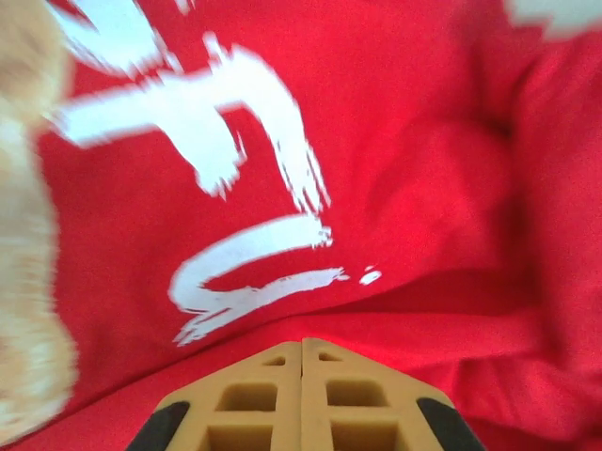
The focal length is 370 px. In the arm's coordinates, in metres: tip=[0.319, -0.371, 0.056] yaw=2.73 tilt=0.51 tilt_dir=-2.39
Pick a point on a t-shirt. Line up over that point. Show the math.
T-shirt: pixel (367, 176)
Spot straight below the gripper: (287, 336)
Gap right in the picture ≈ 0.023 m
Gap up in the picture ≈ 0.049 m
Picture right, in the arm's axes = (cos(yaw), sin(yaw)) = (cos(2.73), sin(2.73)) = (-0.916, 0.400)
Picture up, in the arm's axes = (-sin(yaw), cos(yaw)) = (-0.400, -0.916)
Move = gap right × picture right + gap up × picture up = 0.023 × (-0.916, 0.400) + 0.049 × (-0.400, -0.916) = (-0.041, -0.036) m
Goal = tip + move = (0.319, -0.371) + (-0.041, -0.036) = (0.278, -0.407) m
Distance to move = √((-0.041)² + (-0.036)²) = 0.055 m
Lined up before moving (within 0.02 m)? 0.055 ≥ 0.02, so no
